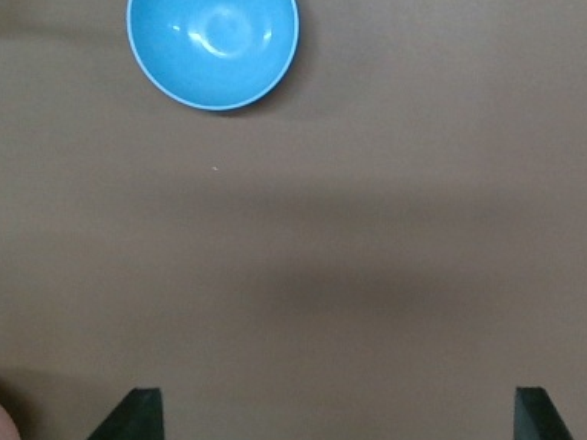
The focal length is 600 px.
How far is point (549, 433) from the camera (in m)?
0.124
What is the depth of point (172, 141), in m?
0.532
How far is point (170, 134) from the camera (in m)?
0.530
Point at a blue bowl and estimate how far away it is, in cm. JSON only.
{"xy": [212, 14], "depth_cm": 50.2}
